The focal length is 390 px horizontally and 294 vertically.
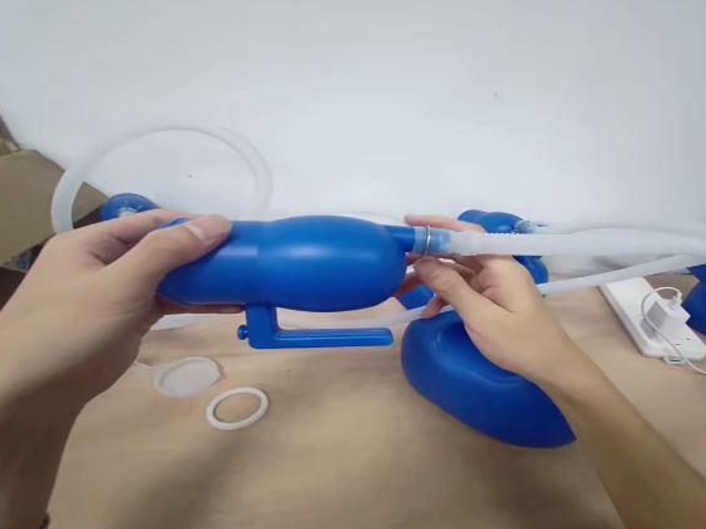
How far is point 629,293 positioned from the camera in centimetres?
55.9

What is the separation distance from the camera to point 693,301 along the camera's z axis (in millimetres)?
500

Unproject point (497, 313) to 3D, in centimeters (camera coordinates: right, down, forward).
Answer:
(8.3, 3.7, 21.3)

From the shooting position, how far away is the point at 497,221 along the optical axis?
478 mm

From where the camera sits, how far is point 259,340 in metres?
0.218

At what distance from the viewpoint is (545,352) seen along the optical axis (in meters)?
0.208

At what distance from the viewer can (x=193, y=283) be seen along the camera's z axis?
0.189 m

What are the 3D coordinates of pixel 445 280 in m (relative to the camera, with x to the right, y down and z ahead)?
(0.055, 0.013, 0.224)

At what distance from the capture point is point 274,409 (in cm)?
41.1

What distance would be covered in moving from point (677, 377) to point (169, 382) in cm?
58.6

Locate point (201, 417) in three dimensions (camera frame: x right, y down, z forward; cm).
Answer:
(-14.4, 19.9, 40.6)

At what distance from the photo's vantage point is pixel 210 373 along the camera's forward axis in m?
0.465

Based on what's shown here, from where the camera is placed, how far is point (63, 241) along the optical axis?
0.665ft
